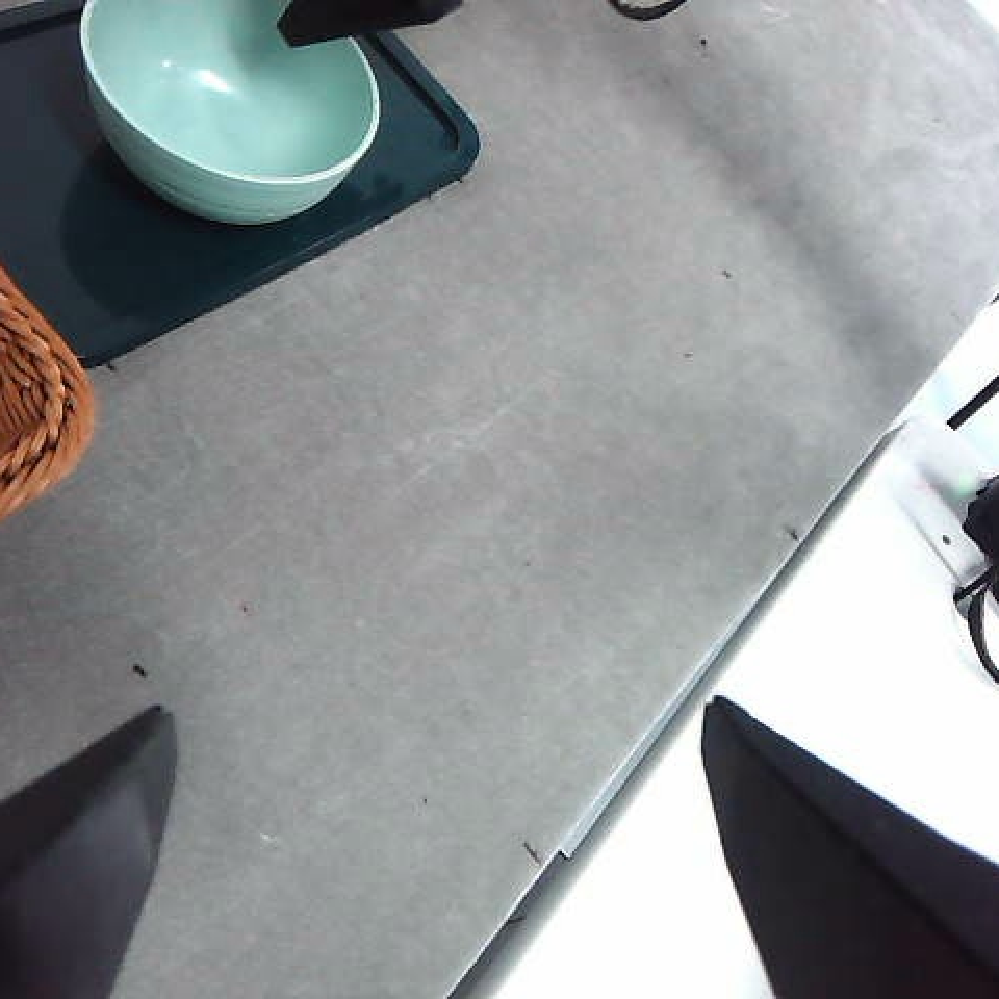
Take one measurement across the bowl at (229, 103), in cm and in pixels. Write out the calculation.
Real span ≈ 11.7 cm
Edges: (94, 112), (379, 112)
Span in pixels = 379 - 94 = 285 px
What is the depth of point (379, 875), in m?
0.333
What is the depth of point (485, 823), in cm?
35.5
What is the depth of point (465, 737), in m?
0.366
